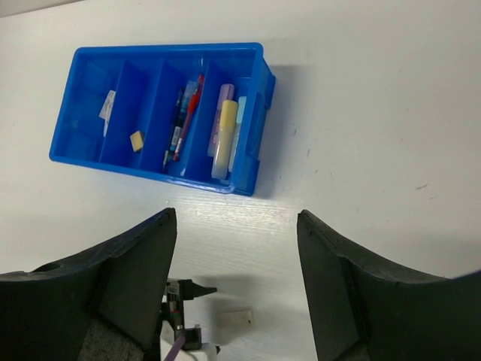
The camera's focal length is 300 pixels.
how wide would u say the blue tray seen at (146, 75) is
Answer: Approximately 0.20 meters.
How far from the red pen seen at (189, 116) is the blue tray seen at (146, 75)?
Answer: approx 0.13 meters
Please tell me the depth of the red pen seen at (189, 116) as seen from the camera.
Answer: 0.48 meters.
